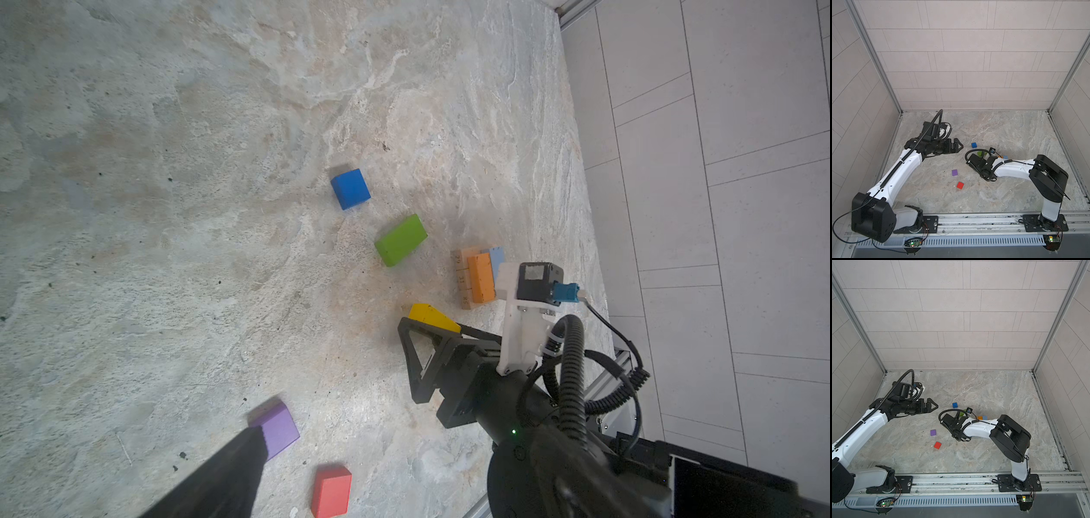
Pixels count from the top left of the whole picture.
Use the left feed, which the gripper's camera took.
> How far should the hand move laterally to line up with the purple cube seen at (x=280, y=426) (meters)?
Left by 0.096 meters.
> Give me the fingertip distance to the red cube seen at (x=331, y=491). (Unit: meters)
0.217 meters.
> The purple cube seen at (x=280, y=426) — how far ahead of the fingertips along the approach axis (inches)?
3.9 inches.
